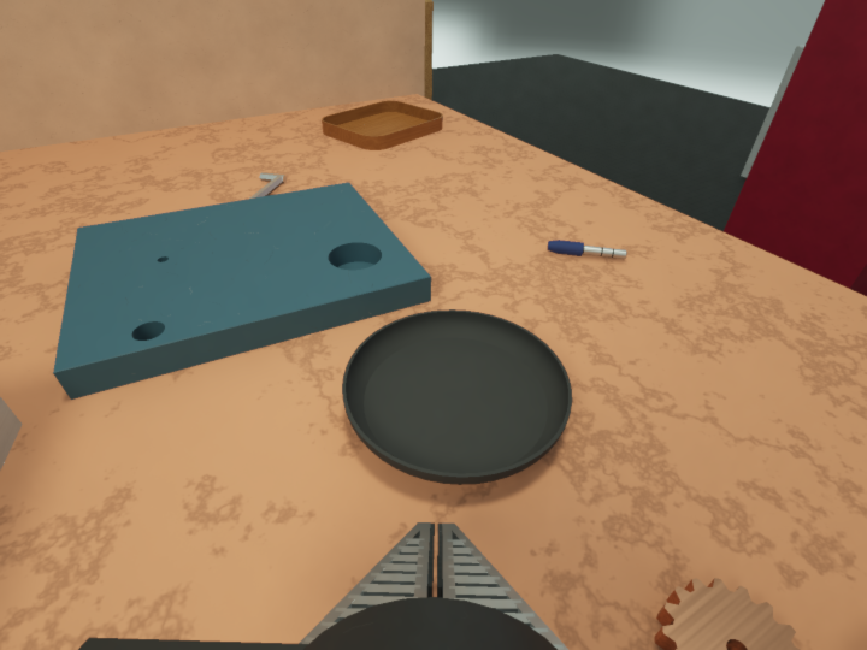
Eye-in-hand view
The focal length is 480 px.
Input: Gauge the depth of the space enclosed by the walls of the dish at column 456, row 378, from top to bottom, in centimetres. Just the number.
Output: 1.3
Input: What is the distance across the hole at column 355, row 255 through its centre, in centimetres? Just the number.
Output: 3.3
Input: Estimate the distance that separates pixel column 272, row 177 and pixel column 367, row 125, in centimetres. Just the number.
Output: 17.8
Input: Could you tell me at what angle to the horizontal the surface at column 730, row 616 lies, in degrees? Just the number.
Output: 0
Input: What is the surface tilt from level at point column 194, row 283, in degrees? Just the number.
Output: 0
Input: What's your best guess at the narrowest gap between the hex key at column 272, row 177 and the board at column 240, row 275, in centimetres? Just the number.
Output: 2.2
